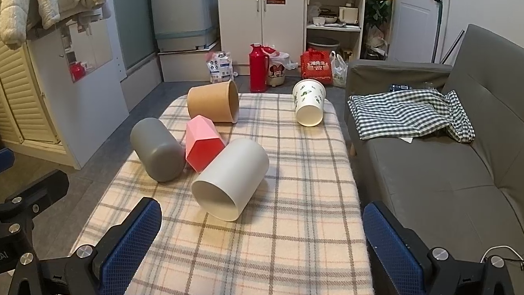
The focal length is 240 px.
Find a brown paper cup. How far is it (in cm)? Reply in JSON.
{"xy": [212, 103], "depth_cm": 45.1}
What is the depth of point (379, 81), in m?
1.025
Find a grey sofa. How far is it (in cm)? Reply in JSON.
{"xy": [460, 161], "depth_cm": 64.3}
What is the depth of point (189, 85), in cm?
196.0
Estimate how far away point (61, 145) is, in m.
1.090
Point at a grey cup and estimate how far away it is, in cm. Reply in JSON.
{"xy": [156, 149], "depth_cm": 33.0}
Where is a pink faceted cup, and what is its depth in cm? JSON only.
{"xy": [202, 143], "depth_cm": 35.0}
